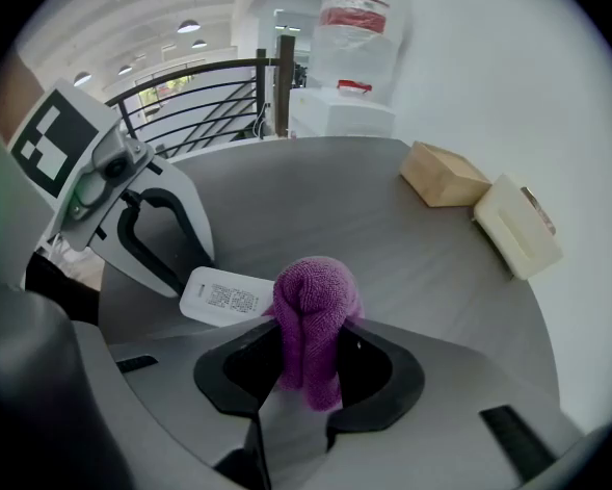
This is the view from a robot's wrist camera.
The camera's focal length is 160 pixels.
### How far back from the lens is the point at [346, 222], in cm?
21.0 cm.

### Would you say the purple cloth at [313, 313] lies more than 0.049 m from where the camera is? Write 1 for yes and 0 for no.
1

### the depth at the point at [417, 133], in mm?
383 mm.

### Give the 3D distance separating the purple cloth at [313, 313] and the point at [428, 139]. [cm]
59.9 cm.

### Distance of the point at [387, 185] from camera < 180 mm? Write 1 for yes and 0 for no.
0

